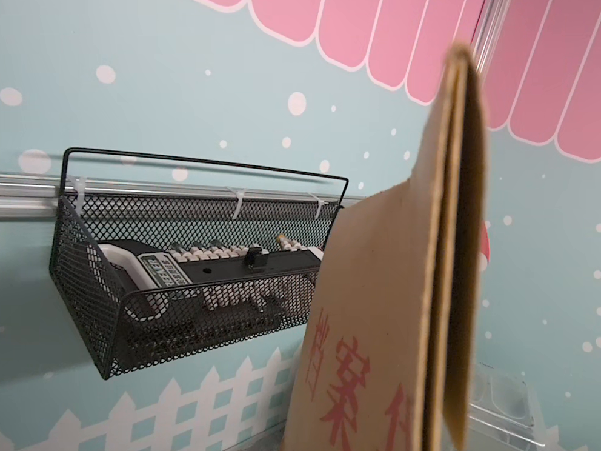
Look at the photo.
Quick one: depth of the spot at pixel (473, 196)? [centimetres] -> 8.1 cm.
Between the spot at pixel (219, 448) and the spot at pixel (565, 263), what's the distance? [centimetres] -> 70.8 cm.
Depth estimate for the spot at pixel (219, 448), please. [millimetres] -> 758 mm.
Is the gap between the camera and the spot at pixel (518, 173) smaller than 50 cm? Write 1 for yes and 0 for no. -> 0
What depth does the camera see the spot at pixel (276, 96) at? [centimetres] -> 60.3 cm.
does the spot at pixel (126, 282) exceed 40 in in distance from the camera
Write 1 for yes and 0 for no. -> 0
